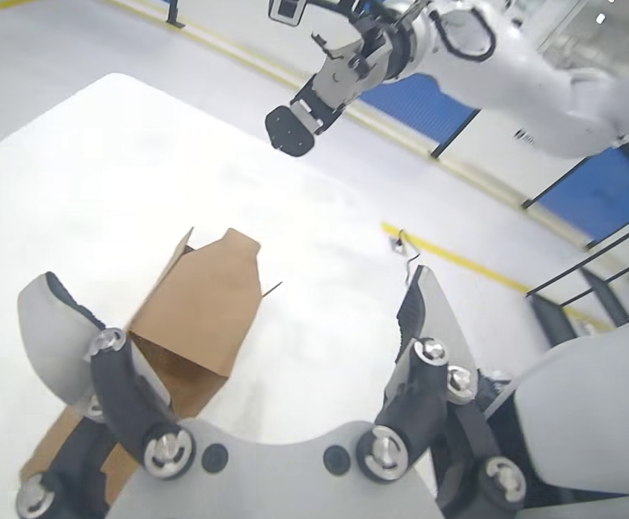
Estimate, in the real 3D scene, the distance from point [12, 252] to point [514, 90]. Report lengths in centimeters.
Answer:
roughly 60.5 cm
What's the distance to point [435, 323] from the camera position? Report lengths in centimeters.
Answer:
roughly 9.4 cm
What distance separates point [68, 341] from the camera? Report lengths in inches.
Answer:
roughly 2.5 in
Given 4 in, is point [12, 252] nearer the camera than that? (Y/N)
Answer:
N
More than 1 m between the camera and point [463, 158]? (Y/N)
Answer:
Y
